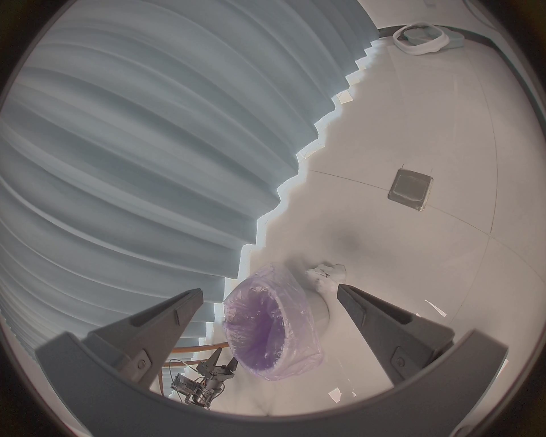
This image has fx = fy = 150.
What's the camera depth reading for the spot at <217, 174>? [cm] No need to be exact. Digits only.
51
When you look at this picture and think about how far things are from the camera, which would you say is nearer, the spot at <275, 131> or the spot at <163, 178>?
spot at <163, 178>
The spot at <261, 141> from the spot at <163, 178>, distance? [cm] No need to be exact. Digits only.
40
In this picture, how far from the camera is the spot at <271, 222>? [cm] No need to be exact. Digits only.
73
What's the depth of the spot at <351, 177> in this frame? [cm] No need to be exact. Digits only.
49
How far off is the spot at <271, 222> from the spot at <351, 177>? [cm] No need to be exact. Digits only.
41
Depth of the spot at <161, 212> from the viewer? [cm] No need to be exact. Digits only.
45
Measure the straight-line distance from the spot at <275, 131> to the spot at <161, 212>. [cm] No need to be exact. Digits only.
56
